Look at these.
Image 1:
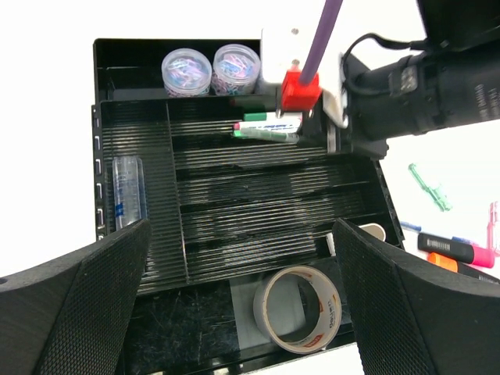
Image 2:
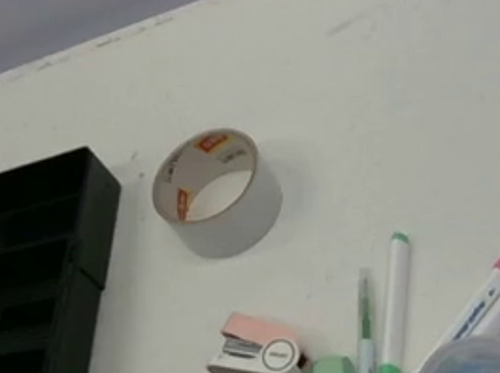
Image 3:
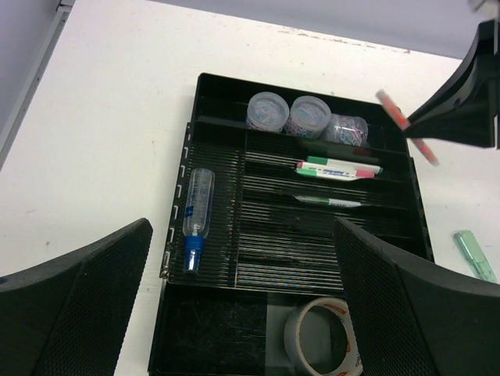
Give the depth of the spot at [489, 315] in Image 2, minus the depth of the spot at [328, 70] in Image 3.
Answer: -13.9 cm
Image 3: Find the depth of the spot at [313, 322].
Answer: 36.9 cm
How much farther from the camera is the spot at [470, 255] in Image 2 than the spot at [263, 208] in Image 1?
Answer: 8.5 cm
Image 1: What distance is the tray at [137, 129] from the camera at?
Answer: 37.5 cm
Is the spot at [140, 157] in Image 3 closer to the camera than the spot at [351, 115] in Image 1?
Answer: no
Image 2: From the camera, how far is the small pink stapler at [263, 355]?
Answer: 44.9 cm
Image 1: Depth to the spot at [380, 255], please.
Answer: 9.6 cm
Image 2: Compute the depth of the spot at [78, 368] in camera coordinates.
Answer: 51.0 cm
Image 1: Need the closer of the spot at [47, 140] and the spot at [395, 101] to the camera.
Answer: the spot at [395, 101]
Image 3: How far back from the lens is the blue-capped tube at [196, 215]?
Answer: 37.0 cm
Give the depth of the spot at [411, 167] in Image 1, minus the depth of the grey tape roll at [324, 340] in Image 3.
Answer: 8.6 cm
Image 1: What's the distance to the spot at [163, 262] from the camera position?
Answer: 33.2 cm
